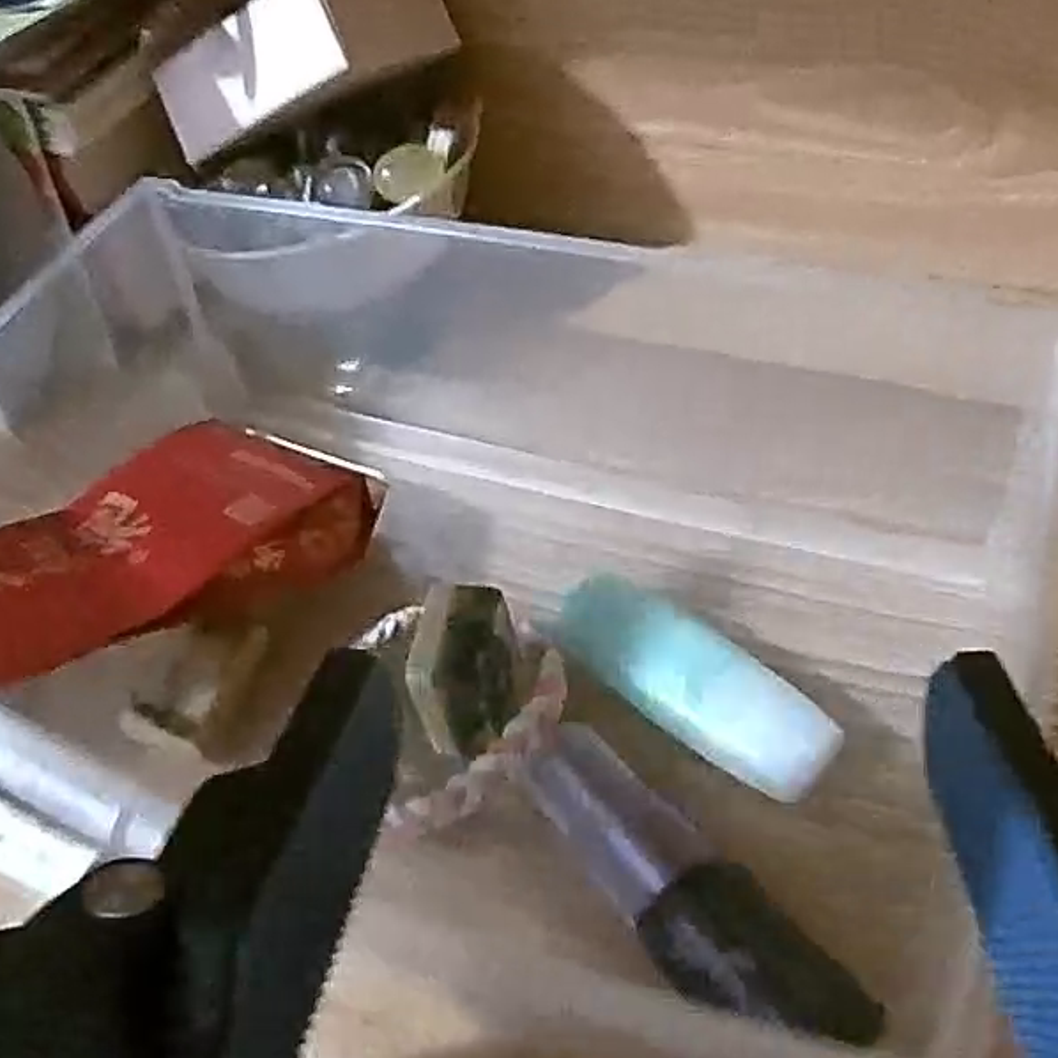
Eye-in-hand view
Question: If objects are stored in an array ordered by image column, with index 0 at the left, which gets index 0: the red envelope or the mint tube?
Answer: The red envelope

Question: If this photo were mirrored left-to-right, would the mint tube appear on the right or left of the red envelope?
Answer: Left

